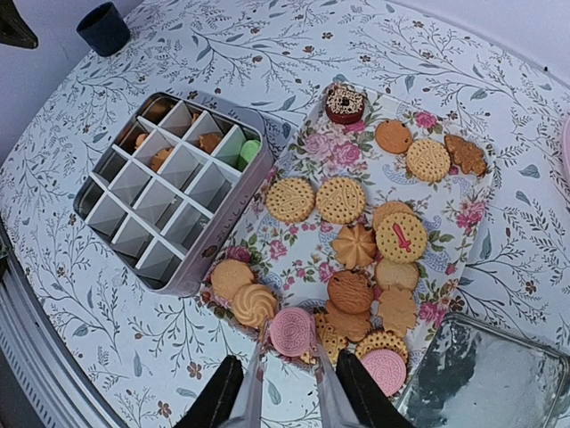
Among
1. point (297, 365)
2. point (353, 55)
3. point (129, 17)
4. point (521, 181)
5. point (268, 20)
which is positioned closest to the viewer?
point (297, 365)

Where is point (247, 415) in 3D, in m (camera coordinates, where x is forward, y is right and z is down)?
(0.065, -0.010, 0.052)

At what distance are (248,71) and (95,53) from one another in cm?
41.0

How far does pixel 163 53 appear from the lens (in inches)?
17.62

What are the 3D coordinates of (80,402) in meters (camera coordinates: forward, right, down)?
(0.270, -0.260, 0.241)

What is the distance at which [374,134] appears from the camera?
12.47 inches

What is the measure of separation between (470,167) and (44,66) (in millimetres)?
828

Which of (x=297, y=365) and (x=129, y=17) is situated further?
(x=129, y=17)

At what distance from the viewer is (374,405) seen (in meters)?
0.061

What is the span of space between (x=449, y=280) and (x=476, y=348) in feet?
0.244

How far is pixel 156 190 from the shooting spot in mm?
300

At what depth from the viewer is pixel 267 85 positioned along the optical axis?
37.3cm

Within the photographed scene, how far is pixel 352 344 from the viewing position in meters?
0.246

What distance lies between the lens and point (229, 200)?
0.874 feet

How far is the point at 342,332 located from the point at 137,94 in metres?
0.444

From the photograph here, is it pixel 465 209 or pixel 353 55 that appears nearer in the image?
pixel 465 209

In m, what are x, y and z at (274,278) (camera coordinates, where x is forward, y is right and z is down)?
(0.284, -0.010, 0.063)

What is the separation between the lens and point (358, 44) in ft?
1.225

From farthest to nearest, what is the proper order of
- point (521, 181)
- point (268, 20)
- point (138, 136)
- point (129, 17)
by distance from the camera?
point (129, 17)
point (268, 20)
point (138, 136)
point (521, 181)

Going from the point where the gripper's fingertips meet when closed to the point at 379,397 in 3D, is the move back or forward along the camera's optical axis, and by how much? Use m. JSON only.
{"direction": "back", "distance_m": 0.029}

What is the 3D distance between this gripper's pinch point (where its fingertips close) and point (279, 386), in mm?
193

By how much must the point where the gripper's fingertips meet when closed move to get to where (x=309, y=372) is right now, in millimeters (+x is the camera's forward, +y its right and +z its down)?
(151, 20, 90)

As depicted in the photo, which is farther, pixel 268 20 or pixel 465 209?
pixel 268 20

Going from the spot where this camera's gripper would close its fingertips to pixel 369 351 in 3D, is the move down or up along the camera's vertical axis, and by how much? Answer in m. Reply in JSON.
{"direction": "down", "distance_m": 0.066}

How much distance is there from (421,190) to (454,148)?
6.1 centimetres

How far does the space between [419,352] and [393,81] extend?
12.14 inches

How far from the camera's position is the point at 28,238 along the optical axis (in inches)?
14.65
